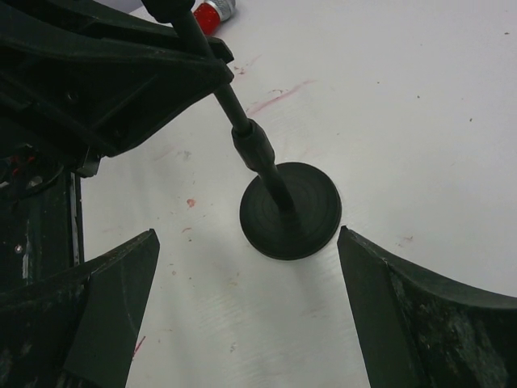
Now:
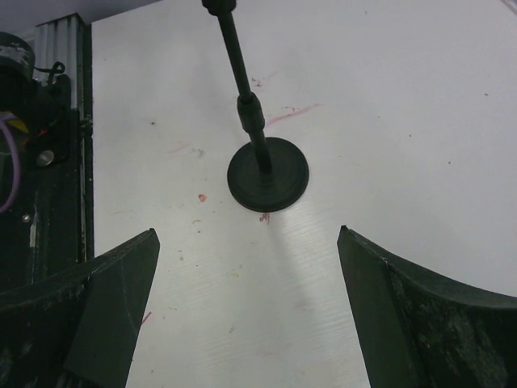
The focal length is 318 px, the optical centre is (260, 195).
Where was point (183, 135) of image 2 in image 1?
[168, 139]
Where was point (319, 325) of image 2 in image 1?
[334, 333]
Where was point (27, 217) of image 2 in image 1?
[19, 248]
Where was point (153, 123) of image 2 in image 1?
hidden
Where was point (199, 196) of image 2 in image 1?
[188, 201]
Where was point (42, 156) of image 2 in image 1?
[31, 182]
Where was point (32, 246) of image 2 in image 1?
[25, 277]
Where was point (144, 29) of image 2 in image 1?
hidden
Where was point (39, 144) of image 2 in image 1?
[29, 171]
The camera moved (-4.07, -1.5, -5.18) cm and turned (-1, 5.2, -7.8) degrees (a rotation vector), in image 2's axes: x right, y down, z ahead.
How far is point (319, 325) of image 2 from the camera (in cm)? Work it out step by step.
In image 1: (334, 333)
Lens distortion: small
Corrected for the turn = (334, 333) rotated by (1, -5.2, 7.8) degrees = (285, 331)
Shift in x = 285 - 319 = -34 px
Pixels from centre = 285 - 260 = 25 px
Depth = (focal length * move right - pixels from centre * move ahead) / shift = (318 * (-4.07) - 25 * (-5.18)) / (-34) = (-1294.26 - (-129.5)) / (-34) = -1164.76 / (-34) = 34.3 cm
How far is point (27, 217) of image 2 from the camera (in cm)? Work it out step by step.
In image 1: (19, 248)
Lens distortion: small
Corrected for the turn = (19, 248) rotated by (1, -5.2, 7.8) degrees = (-34, 209)
Shift in x = -34 - 27 = -61 px
Pixels from centre = -34 - 260 = -294 px
Depth = (focal length * move right - pixels from centre * move ahead) / shift = (318 * (-4.07) - (-294) * (-5.18)) / (-61) = (-1294.26 - 1522.92) / (-61) = -2817.18 / (-61) = 46.2 cm
